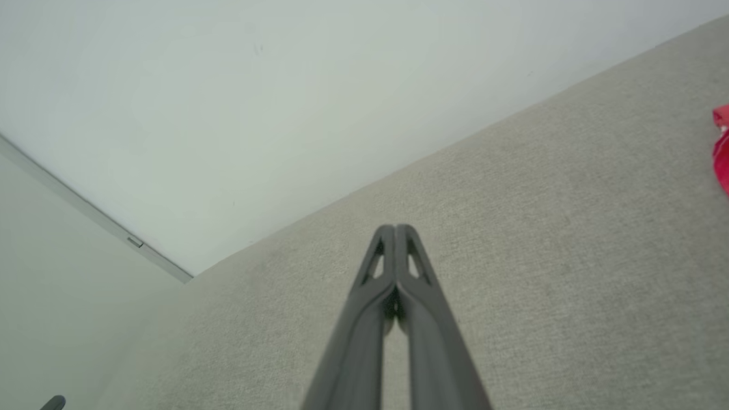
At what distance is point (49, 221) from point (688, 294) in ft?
3.79

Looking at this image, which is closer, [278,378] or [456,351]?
[456,351]

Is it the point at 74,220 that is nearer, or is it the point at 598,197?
the point at 598,197

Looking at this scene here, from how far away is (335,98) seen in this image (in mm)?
637

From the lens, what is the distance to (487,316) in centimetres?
22.5

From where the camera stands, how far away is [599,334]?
17.7cm

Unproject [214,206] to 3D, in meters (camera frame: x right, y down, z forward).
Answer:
(-0.370, 0.003, 0.861)

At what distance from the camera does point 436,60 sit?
0.56 meters

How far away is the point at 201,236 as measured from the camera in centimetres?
94.0

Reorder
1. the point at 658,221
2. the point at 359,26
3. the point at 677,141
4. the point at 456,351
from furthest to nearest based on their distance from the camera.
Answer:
1. the point at 359,26
2. the point at 677,141
3. the point at 658,221
4. the point at 456,351

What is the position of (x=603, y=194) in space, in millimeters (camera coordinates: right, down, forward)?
(181, -8, 239)

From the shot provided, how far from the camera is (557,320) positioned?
7.69 inches

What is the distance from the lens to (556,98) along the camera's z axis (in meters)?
0.40

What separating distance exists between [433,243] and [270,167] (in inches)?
20.99

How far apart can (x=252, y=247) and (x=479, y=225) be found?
0.48 meters

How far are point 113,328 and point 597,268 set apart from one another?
1.05 m

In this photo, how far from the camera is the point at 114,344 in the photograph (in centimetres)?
84.1

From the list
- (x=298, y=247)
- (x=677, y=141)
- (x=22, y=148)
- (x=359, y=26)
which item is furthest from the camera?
(x=22, y=148)

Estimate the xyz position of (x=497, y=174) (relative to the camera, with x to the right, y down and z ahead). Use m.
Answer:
(0.136, -0.032, 0.337)

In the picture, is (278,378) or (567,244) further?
(278,378)

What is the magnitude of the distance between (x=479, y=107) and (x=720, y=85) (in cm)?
36.1

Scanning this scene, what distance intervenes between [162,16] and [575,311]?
0.75 m

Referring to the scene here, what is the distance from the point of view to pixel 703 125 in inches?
9.07
